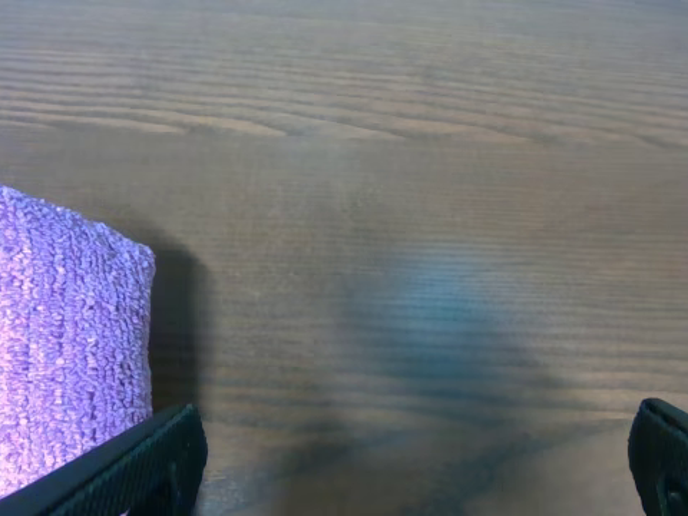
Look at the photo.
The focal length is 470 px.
left/right + up/down from the gripper axis to the purple cloth at pixel <50, 274>
No need to be exact. -> left: 4 inches, up: 0 inches
Along the viewing direction, how far away is the purple cloth at pixel <50, 274>? No need to be exact. -> approx. 5 inches
